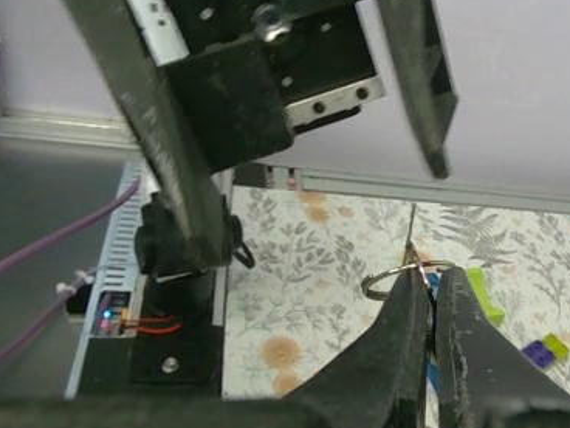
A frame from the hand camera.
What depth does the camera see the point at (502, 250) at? ~85.6 centimetres
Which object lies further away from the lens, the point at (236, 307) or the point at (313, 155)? the point at (313, 155)
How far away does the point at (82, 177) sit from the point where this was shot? ~86.2 centimetres
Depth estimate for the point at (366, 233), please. ~84.9 centimetres
